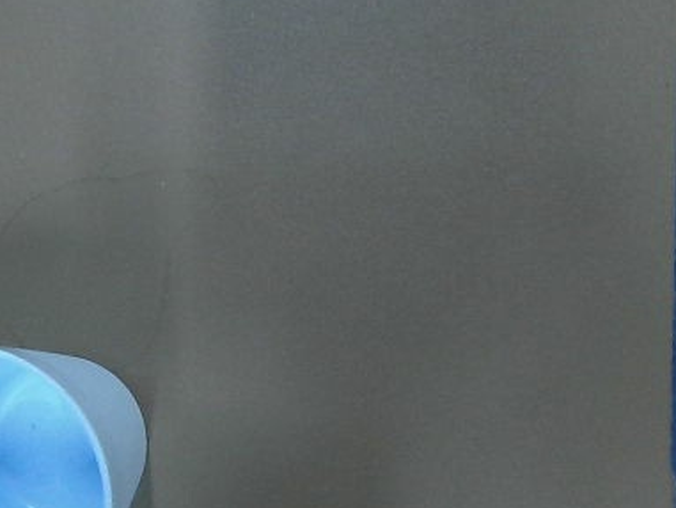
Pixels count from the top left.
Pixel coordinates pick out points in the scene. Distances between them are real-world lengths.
[request] I'd like to know the distance between the spot at pixel x=671, y=350 and the spot at pixel x=286, y=256.
[reply] about 126 millimetres
[request] Taking depth into account, what's the distance between the spot at pixel x=48, y=418 and the spot at pixel x=322, y=285?
[reply] about 102 millimetres
[request] From the camera, how far is the spot at pixel x=199, y=393?
[reply] about 270 millimetres
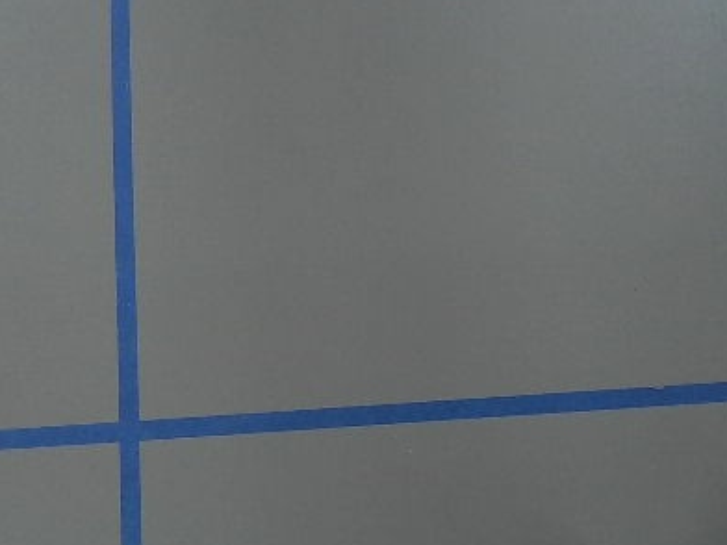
[request] I'd like to know the distance between the spot at pixel x=446, y=277 and the spot at pixel x=143, y=319.
[reply] about 159 millimetres
[request] Taking depth into account, what's the distance between the spot at pixel x=344, y=112 and the spot at pixel x=700, y=510?
[reply] about 275 millimetres
[request] From the camera, how far is the spot at pixel x=446, y=277?
[reply] about 451 millimetres
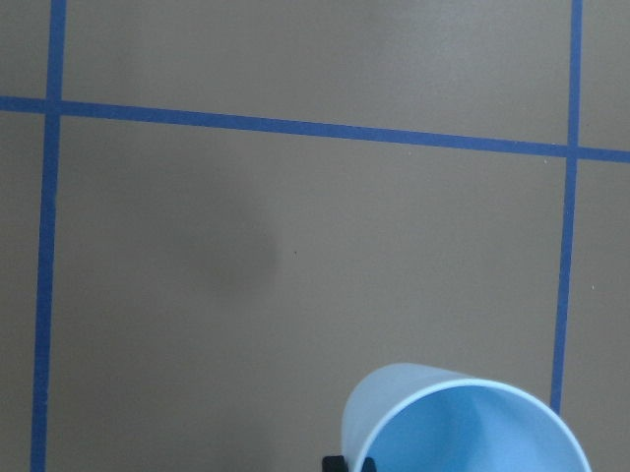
[request] I'd like to know the distance between the spot at pixel x=32, y=308 and the spot at pixel x=289, y=218.
[reply] about 192 millimetres
[request] Taking depth into account, what's the distance between the spot at pixel x=177, y=439 and the spot at pixel x=334, y=388?
[reply] about 122 millimetres
[request] From the camera, how far is the spot at pixel x=240, y=306?
[reply] about 342 millimetres
